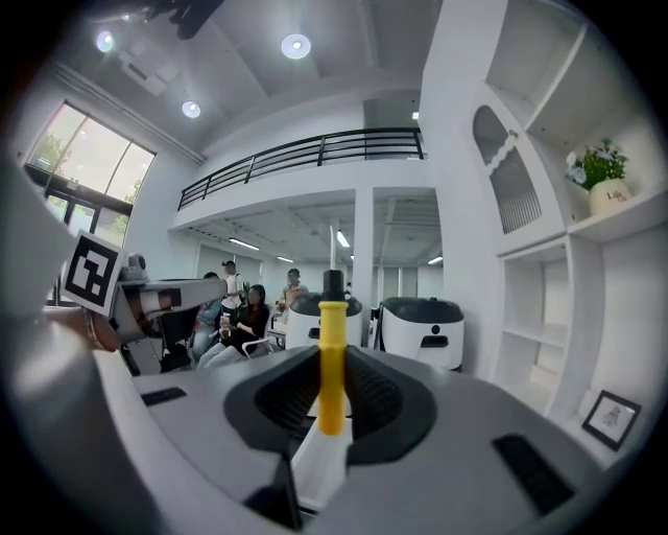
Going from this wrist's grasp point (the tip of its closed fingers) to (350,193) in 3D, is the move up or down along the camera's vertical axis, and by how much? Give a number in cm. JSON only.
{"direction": "up", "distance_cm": 103.9}

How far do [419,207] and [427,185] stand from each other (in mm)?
993

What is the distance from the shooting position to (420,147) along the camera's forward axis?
1870 millimetres

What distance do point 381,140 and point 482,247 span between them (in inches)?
91.60

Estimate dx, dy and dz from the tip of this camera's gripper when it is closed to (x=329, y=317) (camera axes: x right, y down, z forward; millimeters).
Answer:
(2, -20, 0)

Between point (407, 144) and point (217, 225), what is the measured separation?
13.940 feet

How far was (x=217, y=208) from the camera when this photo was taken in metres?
2.437

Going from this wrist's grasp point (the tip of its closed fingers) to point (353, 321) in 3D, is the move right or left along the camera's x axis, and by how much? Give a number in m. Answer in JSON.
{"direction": "right", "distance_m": 0.109}

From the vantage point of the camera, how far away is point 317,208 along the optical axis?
2863 millimetres

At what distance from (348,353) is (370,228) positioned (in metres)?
1.736

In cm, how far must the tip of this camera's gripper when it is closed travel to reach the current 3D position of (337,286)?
4.1

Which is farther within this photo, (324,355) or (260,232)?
(260,232)

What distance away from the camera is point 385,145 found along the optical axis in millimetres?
2046

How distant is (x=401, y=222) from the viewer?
3133mm

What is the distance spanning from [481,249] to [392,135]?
2.409 meters

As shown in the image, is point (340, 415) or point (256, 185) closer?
point (340, 415)

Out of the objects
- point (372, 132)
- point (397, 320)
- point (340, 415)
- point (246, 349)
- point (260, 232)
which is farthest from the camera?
point (260, 232)

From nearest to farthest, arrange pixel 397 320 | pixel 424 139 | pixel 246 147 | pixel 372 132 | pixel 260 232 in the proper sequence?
pixel 397 320
pixel 424 139
pixel 372 132
pixel 246 147
pixel 260 232

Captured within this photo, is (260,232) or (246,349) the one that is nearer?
(246,349)

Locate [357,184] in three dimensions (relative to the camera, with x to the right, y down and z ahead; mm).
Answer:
(260, -1062, 1826)

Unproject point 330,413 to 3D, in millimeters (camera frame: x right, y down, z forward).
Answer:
(-5, 106, 92)

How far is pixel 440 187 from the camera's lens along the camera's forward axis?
1.439m

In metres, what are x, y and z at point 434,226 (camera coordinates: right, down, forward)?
(2.180, -0.956, 3.115)

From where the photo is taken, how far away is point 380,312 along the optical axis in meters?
1.159

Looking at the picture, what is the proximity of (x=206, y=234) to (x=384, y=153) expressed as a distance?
17.688 feet

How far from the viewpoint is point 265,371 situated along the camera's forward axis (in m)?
0.065

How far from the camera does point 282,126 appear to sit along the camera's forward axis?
2710 mm
